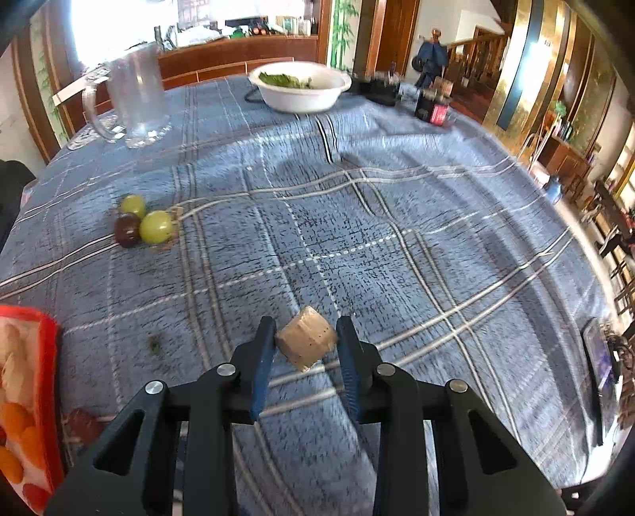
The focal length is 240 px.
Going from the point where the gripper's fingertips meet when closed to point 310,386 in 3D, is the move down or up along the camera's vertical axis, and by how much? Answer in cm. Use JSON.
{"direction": "down", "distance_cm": 3.4}

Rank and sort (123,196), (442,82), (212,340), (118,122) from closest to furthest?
(212,340) < (123,196) < (118,122) < (442,82)

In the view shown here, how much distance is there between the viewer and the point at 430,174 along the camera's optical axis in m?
0.240

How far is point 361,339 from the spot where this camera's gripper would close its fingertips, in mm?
37

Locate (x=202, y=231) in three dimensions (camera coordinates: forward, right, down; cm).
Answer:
(17.6, -7.9, -2.2)

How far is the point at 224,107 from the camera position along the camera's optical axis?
32.6cm

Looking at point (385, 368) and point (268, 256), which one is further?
point (268, 256)

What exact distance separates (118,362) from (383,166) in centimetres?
29.6

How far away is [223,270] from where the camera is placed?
0.158m

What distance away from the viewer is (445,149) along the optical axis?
0.284 metres

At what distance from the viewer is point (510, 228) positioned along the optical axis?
0.205 m

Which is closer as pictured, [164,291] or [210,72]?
[164,291]

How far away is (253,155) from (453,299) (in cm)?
21.8

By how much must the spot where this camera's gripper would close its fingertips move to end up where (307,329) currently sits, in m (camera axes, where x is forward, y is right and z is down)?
(-0.022, 0.001, -0.003)

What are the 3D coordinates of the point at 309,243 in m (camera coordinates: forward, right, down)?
(0.174, 0.003, -0.012)

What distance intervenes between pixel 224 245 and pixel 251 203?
0.151ft

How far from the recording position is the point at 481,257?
0.178m

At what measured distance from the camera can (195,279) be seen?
154 millimetres

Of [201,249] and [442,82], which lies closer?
[201,249]

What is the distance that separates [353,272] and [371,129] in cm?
22.5

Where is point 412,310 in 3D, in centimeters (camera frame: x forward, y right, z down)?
(14.9, 7.1, 3.3)

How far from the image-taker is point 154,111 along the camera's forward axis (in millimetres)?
241

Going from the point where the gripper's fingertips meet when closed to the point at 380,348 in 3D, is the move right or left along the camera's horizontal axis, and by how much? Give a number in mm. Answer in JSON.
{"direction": "right", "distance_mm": 45}

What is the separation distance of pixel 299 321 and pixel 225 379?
4.7 centimetres

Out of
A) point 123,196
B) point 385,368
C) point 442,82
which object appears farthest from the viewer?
point 442,82

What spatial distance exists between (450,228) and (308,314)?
161mm

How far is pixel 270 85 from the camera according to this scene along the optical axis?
260mm
